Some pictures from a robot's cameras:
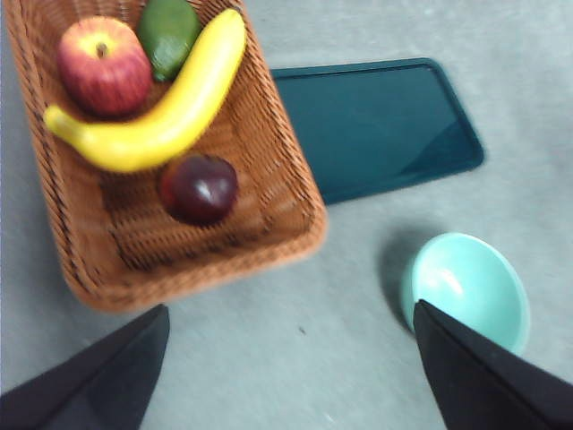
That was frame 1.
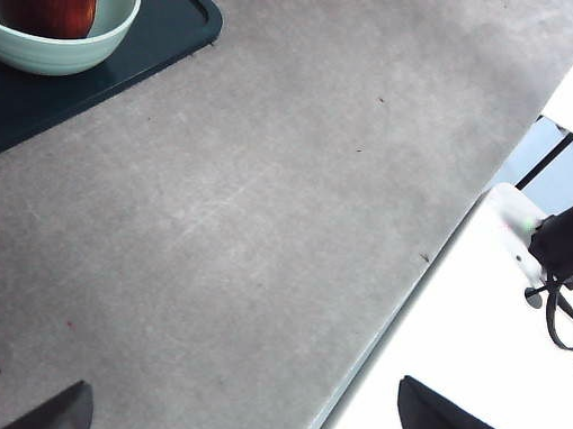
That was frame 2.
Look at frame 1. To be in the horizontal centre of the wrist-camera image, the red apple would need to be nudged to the right.
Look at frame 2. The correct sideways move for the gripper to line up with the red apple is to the left.
